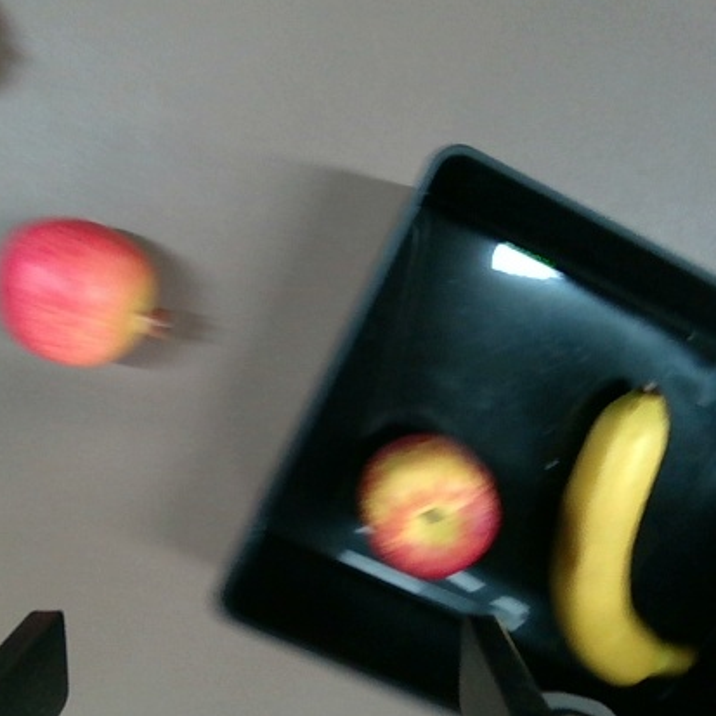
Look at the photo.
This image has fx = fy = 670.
Prompt: Is the claim 'the banana is not on the left side of the photo' correct?
Response: Yes

Prompt: If detections are sorted by top-left-origin y in descending order, which comes first, the banana or the apple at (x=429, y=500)?
Response: The banana

Prompt: Assuming the lens faces north, is the banana east or west of the apple?
Response: East

